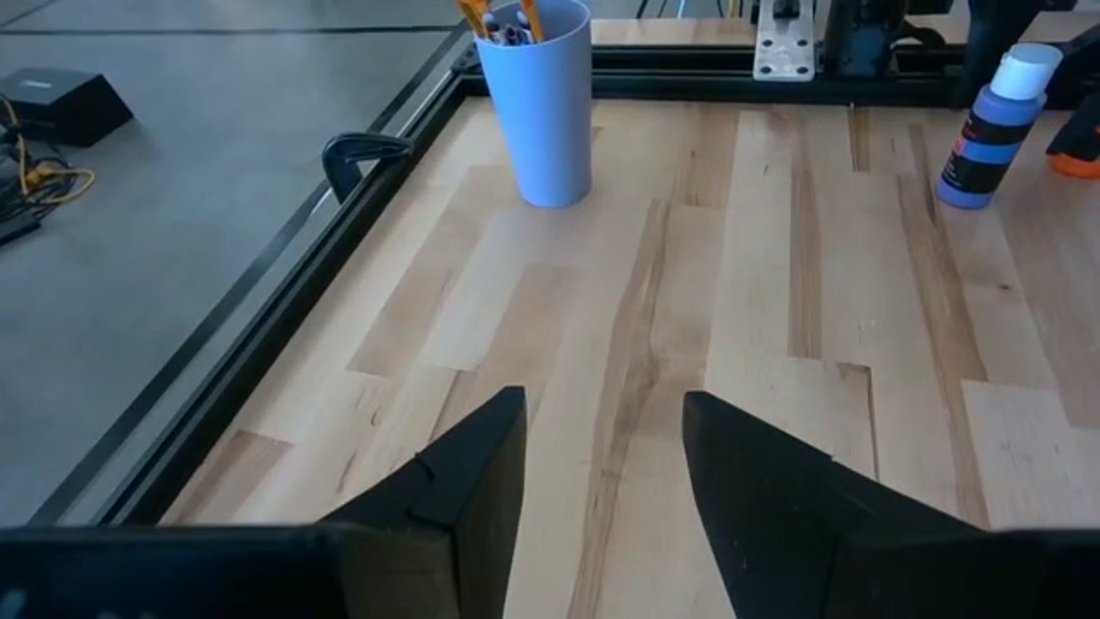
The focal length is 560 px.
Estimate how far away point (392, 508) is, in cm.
6.2
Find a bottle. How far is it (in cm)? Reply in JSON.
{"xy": [1009, 102], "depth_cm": 32.7}
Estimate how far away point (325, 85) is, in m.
2.577
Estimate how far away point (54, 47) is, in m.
3.256
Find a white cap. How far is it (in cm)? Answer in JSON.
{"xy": [1028, 62], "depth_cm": 31.4}
